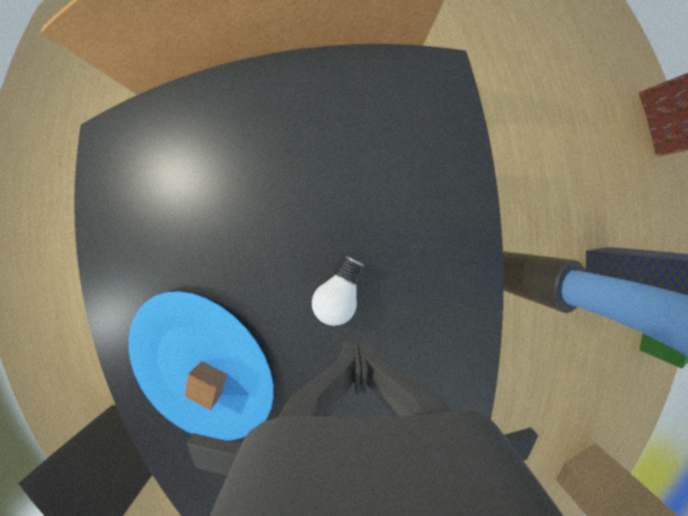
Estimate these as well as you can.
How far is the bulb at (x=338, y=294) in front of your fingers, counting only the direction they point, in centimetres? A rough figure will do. 16
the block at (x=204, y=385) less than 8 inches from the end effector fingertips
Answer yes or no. No.
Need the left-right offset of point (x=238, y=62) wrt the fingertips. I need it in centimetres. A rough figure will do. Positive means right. -17
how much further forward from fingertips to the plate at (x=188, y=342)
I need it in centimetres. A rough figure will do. 20
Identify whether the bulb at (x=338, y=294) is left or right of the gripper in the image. left
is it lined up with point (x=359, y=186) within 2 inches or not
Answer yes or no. No.
